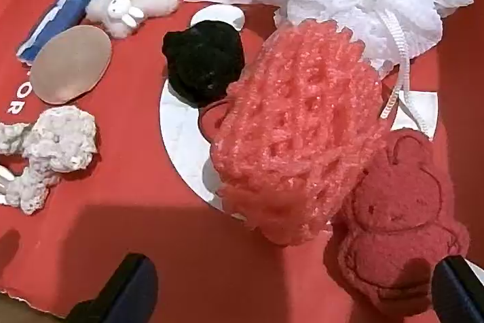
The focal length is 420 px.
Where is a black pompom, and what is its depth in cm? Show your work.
Pixel: (206, 60)
Endpoints: (192, 25), (219, 100)
Size in pixels = √((219 − 192)² + (100 − 25)²) = 80 px
Actual size ≈ 3.8 cm
Depth = focal length × actual size / size in pixels = 420 × 3.8 / 80 = 19.9 cm
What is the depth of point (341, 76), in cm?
13.8
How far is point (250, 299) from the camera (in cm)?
15.6
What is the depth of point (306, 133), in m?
0.13
